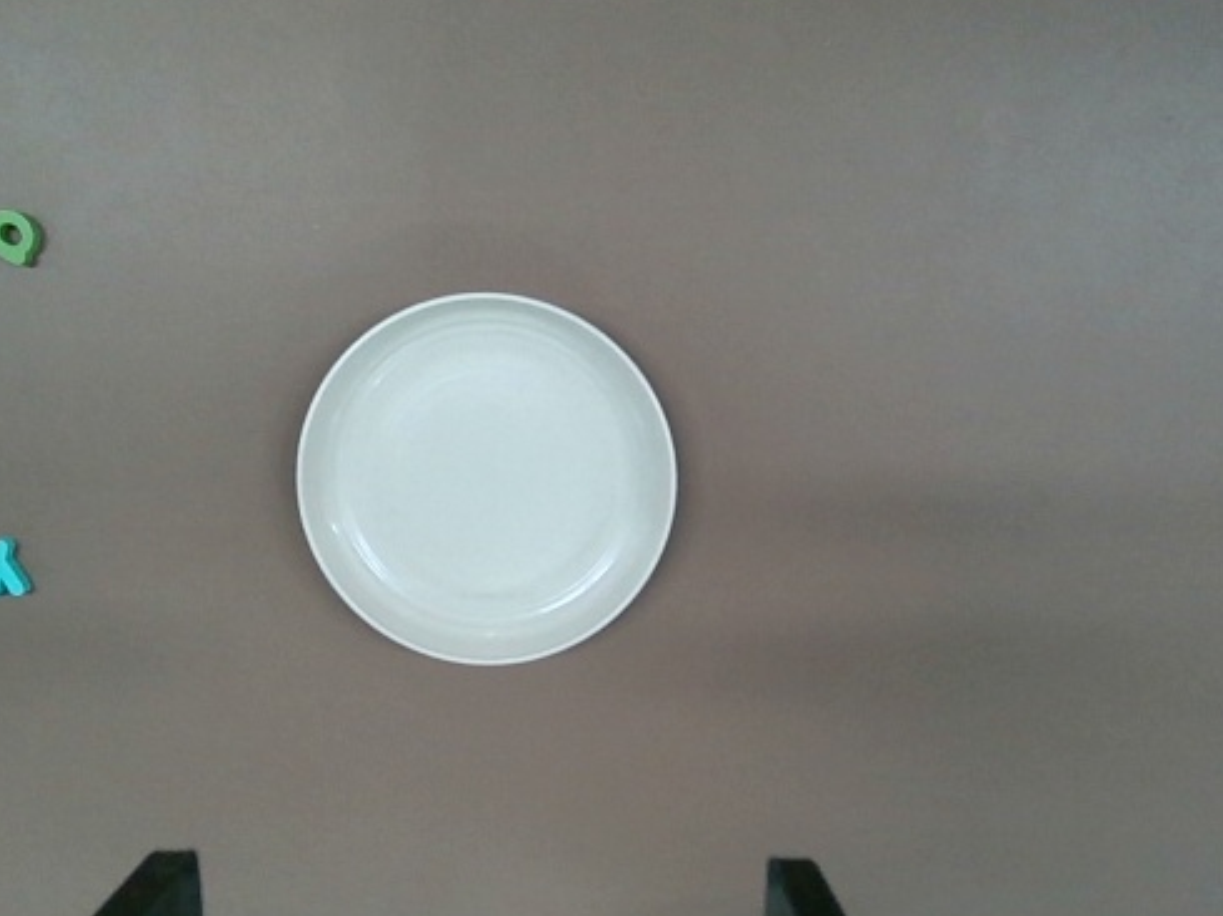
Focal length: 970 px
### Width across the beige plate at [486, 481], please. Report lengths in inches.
approximately 8 in

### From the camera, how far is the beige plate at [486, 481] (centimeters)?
approximately 53 cm

